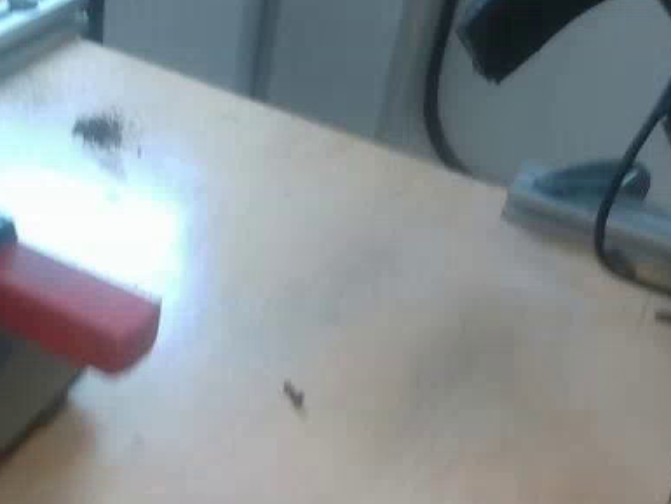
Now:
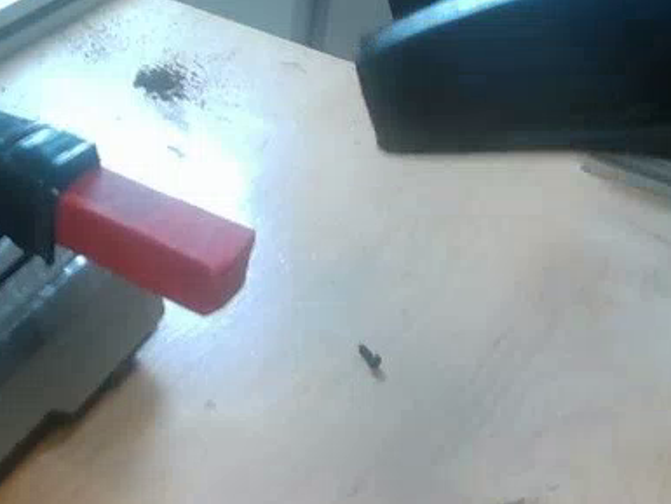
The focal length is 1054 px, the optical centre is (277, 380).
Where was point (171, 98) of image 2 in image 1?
[108, 147]
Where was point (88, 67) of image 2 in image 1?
[27, 116]
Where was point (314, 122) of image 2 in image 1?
[247, 171]
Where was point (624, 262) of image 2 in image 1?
[538, 303]
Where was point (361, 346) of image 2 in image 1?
[286, 384]
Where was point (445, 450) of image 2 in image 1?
[362, 483]
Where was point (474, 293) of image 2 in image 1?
[395, 334]
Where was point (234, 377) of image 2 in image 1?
[162, 415]
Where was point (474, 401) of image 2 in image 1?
[392, 437]
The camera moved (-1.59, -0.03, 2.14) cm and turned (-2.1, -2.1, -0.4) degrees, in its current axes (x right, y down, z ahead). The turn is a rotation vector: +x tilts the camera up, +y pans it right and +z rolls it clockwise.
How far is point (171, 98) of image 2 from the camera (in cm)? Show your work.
In image 1: (108, 147)
Lens distortion: small
Corrected for the turn = (108, 147) rotated by (2.1, 2.1, 0.4) degrees = (148, 106)
Disparity in x = 148 − 171 = -23 px
Pixels from centre = 148 − 277 = -129 px
Depth = (focal length × move right − pixels from centre × move ahead) ÷ disparity = (1054 × (-1.59) − (-129) × 2.14) ÷ (-23) = (-1675.86 − (-276.06)) ÷ (-23) = -1399.8 ÷ (-23) = 60.9 cm
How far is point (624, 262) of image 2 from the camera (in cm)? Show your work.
In image 1: (538, 303)
Lens distortion: small
Corrected for the turn = (538, 303) rotated by (2.1, 2.1, 0.4) degrees = (581, 265)
Disparity in x = 581 − 624 = -43 px
Pixels from centre = 581 − 277 = 304 px
Depth = (focal length × move right − pixels from centre × move ahead) ÷ disparity = (1054 × (-1.59) − 304 × 2.14) ÷ (-43) = (-1675.86 − 650.56) ÷ (-43) = -2326.42 ÷ (-43) = 54.1 cm
